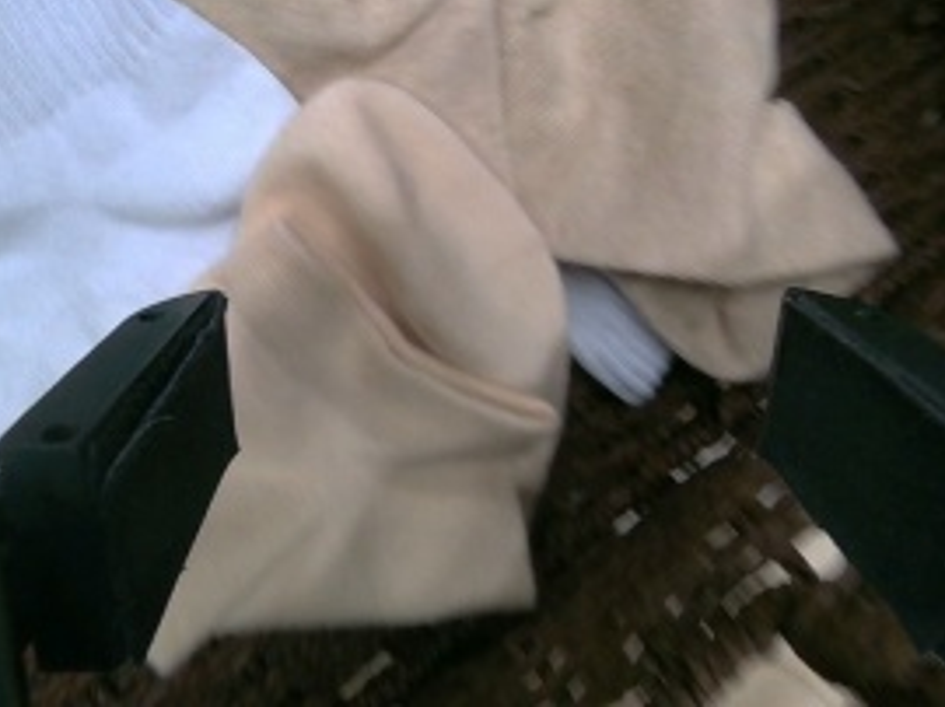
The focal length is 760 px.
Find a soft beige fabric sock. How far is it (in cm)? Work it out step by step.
Location: (383, 278)
Edges: (344, 620), (414, 99)
Apparent size = sqrt((414 - 344)**2 + (620 - 99)**2) = 526 px
Physical size ~ 10.4 cm
Depth = focal length * physical size / apparent size = 760 * 10.4 / 526 = 15.0 cm
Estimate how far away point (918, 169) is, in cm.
20.3
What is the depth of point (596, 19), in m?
0.159
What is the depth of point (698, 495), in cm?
16.7
